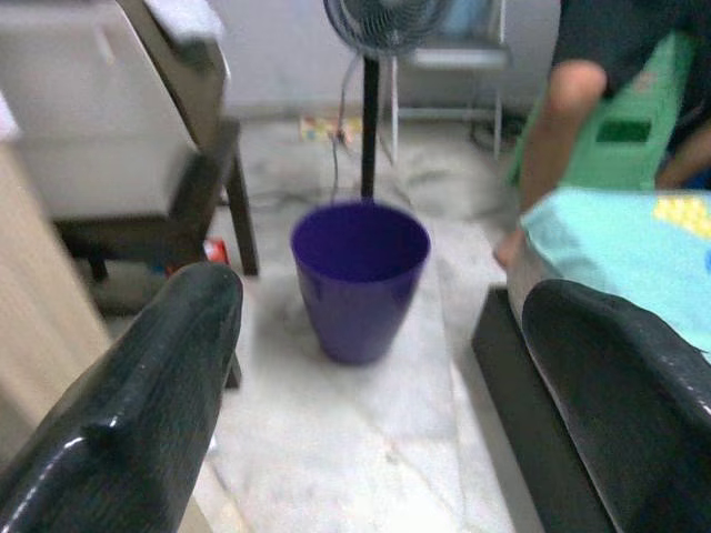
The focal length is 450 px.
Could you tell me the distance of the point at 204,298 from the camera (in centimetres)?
8.1

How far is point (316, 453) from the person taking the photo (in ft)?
2.89

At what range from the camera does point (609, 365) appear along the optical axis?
0.239ft

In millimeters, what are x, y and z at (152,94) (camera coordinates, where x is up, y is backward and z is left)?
(222, -571, 259)

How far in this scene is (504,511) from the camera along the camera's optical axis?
0.81m

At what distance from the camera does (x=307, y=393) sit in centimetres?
97.9

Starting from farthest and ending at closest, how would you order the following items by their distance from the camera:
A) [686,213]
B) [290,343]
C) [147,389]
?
[290,343] > [686,213] > [147,389]

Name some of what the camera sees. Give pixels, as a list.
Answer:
- bin (360, 272)

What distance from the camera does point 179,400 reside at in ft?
0.22

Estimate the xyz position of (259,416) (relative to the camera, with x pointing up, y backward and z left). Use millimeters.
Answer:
(-307, -934, 201)

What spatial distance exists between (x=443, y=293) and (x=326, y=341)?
15.84 inches

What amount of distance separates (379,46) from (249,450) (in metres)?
0.85

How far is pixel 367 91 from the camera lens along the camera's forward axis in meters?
1.07

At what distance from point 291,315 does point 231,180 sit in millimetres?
363

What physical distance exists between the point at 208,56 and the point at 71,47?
22.4cm

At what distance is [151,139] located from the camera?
0.62m

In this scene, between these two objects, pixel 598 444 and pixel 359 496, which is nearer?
pixel 598 444

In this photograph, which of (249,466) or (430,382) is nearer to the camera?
(249,466)
